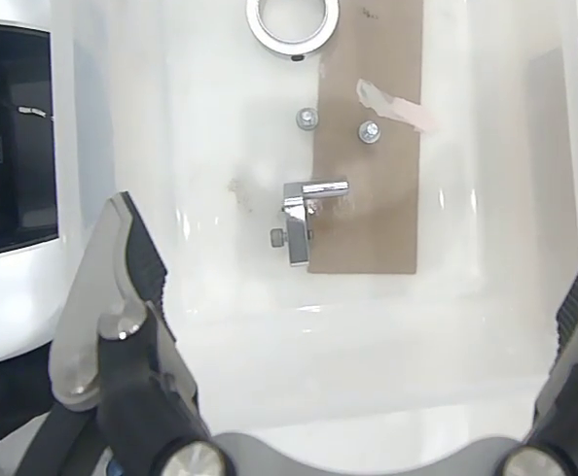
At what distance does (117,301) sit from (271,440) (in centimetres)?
21.3

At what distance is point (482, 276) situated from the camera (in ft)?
0.883

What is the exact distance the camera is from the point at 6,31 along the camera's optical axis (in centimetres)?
63.2

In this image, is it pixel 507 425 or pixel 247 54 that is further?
pixel 507 425

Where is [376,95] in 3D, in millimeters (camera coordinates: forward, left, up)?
(255, -52, 82)

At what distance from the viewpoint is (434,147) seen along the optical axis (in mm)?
259

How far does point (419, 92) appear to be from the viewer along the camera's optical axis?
25.5 cm

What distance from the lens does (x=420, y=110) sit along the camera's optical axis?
0.840 ft

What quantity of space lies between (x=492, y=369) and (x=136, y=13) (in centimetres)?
29.2

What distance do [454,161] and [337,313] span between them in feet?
0.366

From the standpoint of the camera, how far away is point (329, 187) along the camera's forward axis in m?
0.261

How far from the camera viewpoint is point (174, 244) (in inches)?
10.58

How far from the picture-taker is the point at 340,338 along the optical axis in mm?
275

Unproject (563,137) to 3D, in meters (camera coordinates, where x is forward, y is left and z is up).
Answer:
(0.175, -0.115, 0.041)

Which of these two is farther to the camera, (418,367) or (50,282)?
(50,282)

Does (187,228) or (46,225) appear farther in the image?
(46,225)

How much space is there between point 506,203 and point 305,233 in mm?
121
